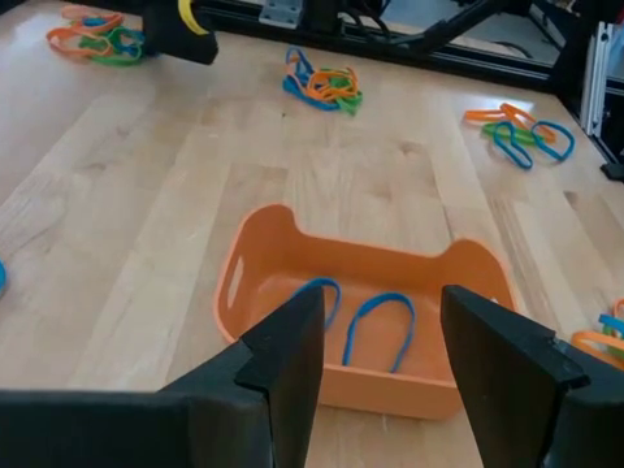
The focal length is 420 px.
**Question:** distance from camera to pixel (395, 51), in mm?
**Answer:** 575 mm

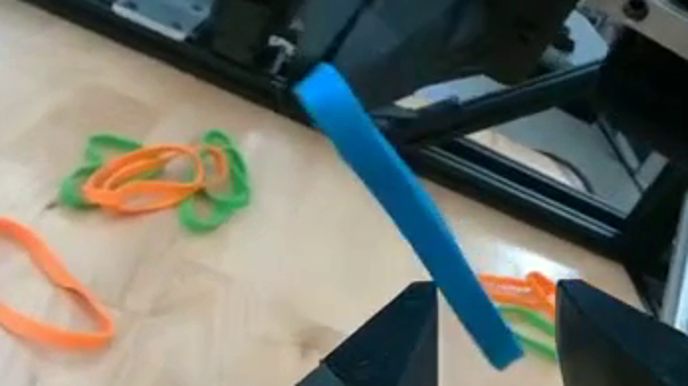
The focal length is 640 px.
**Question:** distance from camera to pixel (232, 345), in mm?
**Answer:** 280 mm

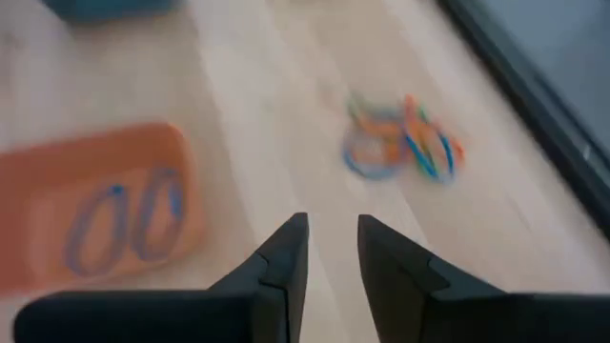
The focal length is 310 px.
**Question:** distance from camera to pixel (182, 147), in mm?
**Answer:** 268 mm

